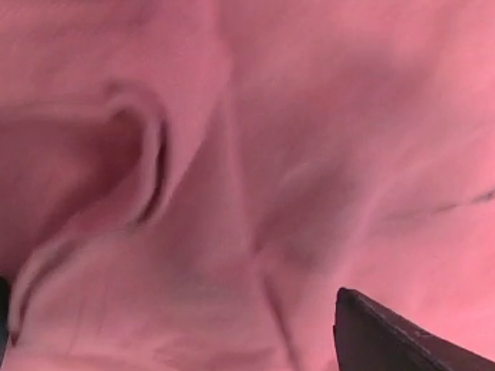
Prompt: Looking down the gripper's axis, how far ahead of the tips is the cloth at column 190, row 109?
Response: The cloth at column 190, row 109 is 2.8 cm ahead.

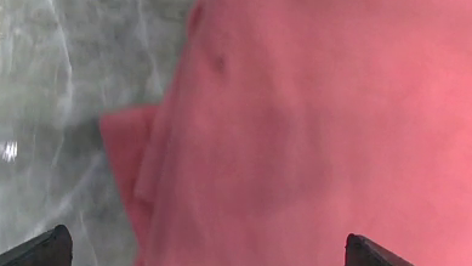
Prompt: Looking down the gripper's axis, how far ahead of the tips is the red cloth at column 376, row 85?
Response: The red cloth at column 376, row 85 is 7.8 cm ahead.

